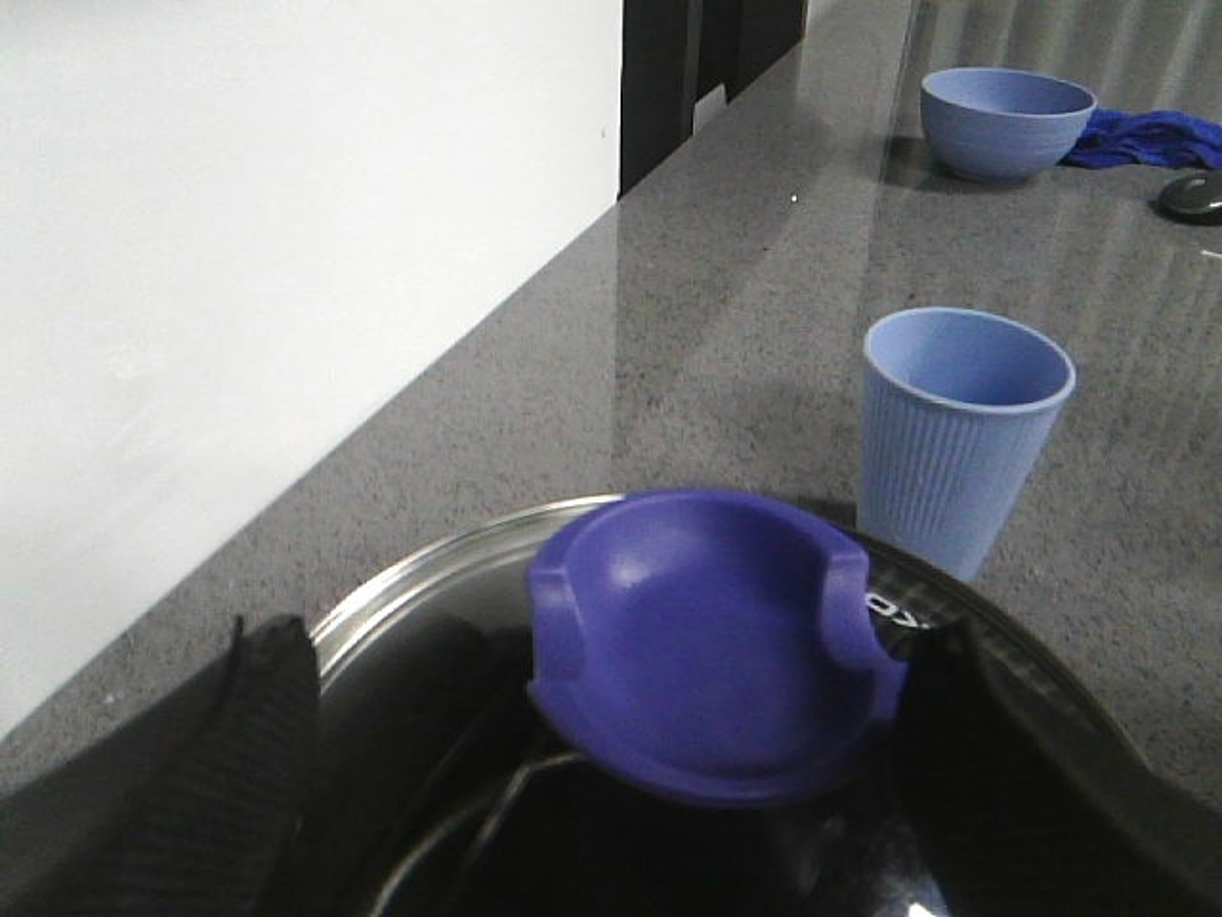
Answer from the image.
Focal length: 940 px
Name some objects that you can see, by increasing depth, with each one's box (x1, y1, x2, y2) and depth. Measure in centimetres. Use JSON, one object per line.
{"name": "light blue cup", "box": [857, 308, 1075, 581], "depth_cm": 36.7}
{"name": "light blue bowl", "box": [920, 67, 1096, 183], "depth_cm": 80.5}
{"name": "blue cloth", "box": [1064, 109, 1222, 168], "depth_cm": 90.7}

